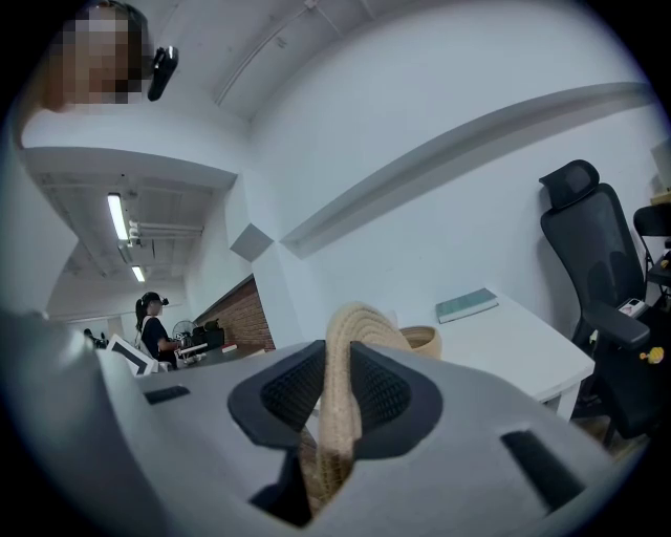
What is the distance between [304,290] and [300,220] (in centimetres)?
46.8

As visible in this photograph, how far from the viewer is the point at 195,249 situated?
283.7 centimetres

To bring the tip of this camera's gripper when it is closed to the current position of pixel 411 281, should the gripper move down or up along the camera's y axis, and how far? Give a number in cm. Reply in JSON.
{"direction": "down", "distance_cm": 4.5}

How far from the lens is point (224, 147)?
1.004 metres

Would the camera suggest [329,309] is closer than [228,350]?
Yes

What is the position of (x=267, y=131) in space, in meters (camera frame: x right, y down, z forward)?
(-0.622, -1.191, 1.126)

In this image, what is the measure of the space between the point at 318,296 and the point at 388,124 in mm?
1103

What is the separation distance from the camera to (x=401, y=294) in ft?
2.580

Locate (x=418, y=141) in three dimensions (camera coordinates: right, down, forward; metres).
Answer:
(0.359, -0.527, 0.539)

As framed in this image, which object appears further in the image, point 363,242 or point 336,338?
point 363,242

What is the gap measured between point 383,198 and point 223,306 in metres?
2.781

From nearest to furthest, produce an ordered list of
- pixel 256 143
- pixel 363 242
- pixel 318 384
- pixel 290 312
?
pixel 318 384 → pixel 363 242 → pixel 290 312 → pixel 256 143

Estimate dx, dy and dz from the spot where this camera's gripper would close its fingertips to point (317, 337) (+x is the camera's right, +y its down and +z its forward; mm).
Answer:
(-120, 447, 885)

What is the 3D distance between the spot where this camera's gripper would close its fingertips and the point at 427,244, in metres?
0.760

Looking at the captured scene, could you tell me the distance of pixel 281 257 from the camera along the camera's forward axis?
3.387ft

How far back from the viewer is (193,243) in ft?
9.775

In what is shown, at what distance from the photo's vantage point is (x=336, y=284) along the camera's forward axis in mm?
1007

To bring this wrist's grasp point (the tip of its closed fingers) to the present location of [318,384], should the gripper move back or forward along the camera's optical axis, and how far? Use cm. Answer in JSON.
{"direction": "back", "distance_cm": 1.8}

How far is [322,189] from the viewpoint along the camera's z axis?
82.9cm

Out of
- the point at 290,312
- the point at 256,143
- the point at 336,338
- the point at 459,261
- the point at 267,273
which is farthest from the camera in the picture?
the point at 256,143

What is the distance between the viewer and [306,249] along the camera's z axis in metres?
1.128

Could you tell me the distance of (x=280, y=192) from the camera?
103.0 centimetres

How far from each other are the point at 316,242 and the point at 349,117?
2.634 ft

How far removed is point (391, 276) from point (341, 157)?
68.8cm

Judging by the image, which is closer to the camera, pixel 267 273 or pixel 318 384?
pixel 318 384

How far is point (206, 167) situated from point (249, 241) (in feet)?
2.180

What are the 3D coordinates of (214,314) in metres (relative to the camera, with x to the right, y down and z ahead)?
(-2.440, 1.039, 2.620)
